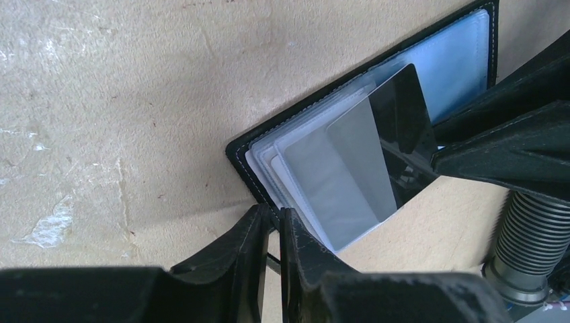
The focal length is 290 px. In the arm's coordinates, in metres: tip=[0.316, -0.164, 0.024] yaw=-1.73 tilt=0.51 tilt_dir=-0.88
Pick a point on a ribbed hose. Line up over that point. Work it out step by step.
Ribbed hose: pixel (533, 242)
Where the gripper would land: (269, 202)
Error right in the picture ≈ 0.230 m
Error up in the picture ≈ -0.083 m
Picture right, in the arm's axes = (cos(yaw), sin(yaw)) = (cos(-1.73), sin(-1.73)) = (-0.159, -0.987)
Picture up, in the arm's axes = (-sin(yaw), cos(yaw)) = (0.987, -0.159)
Move = error right · picture right + error up · picture up = 0.230 · (-0.159, -0.987) + (-0.083) · (0.987, -0.159) = (-0.118, -0.214) m
Goal = tip + move = (0.316, -0.164) + (-0.118, -0.214) = (0.198, -0.378) m
Length of the move = √((-0.118)² + (-0.214)²) = 0.244 m
Lined up before moving (within 0.02 m)? 0.244 ≥ 0.02, so no
